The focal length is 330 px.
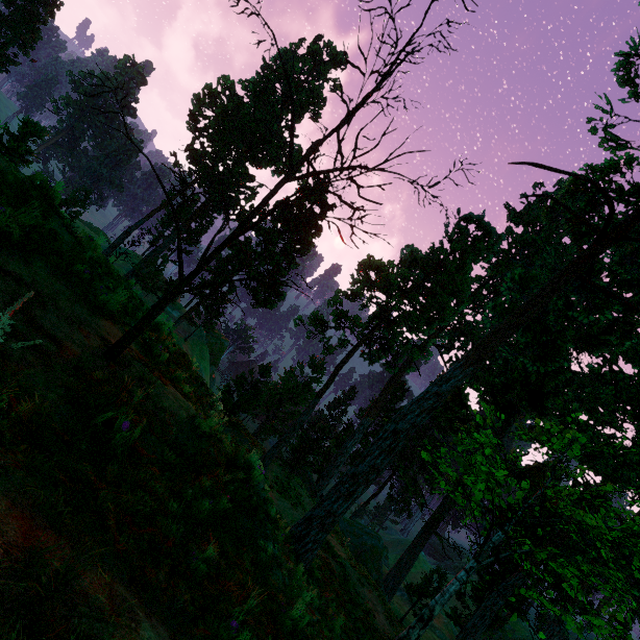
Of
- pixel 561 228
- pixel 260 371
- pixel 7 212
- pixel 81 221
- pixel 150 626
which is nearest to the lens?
pixel 150 626

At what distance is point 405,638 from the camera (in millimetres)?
12392

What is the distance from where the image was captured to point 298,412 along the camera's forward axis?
1925 inches

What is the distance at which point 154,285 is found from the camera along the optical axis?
151ft

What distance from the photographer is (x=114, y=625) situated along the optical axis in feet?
6.43

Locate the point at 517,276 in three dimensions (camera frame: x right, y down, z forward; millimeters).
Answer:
(9542, -2102, 16011)

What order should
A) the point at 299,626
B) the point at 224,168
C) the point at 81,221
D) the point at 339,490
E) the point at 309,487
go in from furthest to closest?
the point at 81,221
the point at 224,168
the point at 309,487
the point at 339,490
the point at 299,626

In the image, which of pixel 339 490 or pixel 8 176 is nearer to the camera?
pixel 8 176

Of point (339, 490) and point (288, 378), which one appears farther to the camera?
point (288, 378)

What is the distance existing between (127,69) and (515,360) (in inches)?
4058

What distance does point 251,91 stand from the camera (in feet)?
130

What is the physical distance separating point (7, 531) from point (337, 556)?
19498mm

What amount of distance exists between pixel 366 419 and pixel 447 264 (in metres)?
25.8

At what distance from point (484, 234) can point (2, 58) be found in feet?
224

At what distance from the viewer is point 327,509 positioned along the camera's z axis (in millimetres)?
11712

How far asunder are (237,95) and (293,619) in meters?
50.2

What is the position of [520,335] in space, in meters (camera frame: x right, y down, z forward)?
(9.53, 0.70, 15.75)

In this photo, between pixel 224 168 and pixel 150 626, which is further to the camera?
pixel 224 168

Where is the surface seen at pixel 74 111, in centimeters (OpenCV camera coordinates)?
(-5656, -4823, 7723)

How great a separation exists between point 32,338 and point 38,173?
399cm

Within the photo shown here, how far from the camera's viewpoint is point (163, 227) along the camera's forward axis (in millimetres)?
64785

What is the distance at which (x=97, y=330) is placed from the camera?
4891 mm

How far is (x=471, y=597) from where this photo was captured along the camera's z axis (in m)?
28.2
